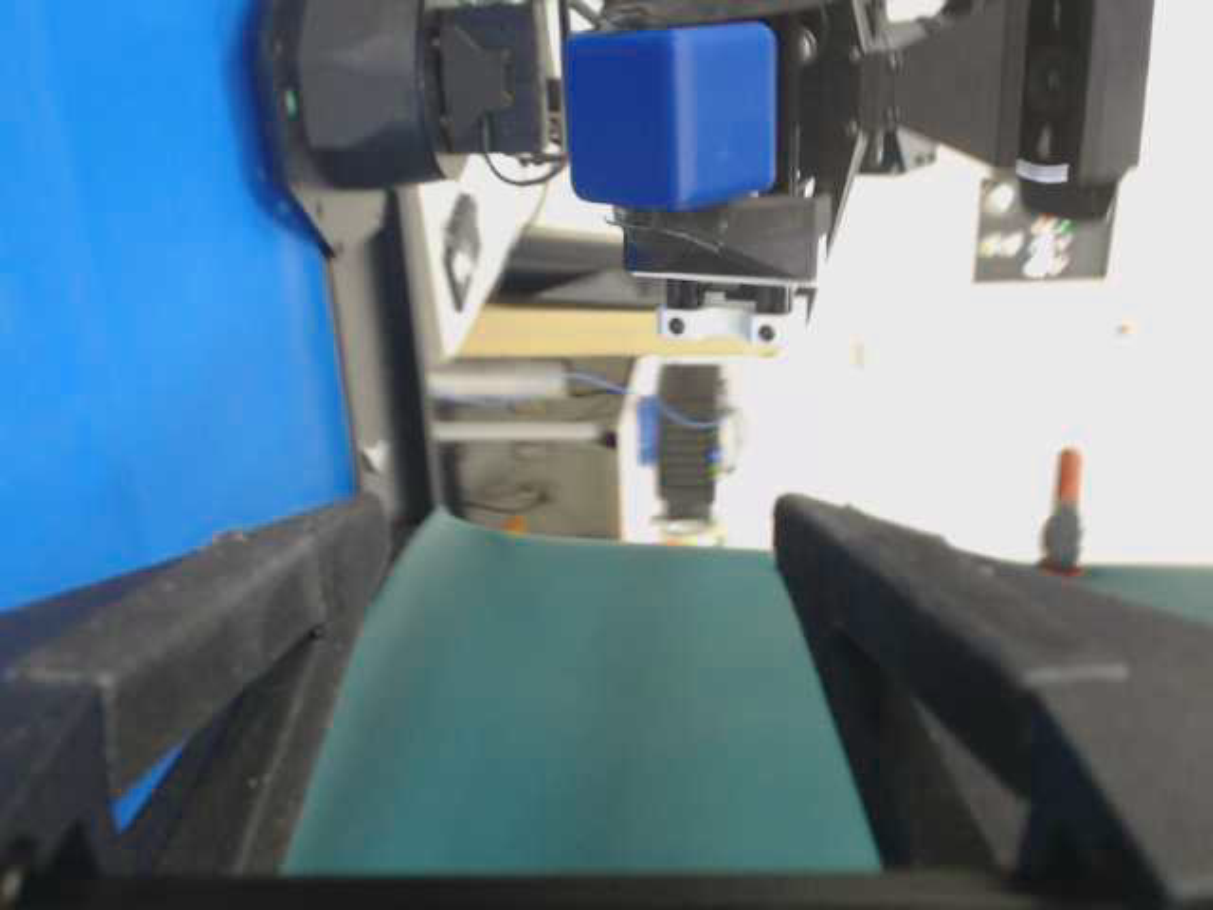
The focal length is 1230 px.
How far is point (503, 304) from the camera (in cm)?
228.7
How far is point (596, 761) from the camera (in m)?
0.764
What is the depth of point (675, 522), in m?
2.327
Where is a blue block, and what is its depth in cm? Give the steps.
Pixel: (671, 105)
Edge pixels: (569, 124), (776, 113)
Size in the image = sqrt((776 - 569)^2 + (124 - 113)^2) = 207 px
True size: about 5.1 cm
Depth = focal length * true size / size in the image = 1230 * 5.1 / 207 = 30.3 cm
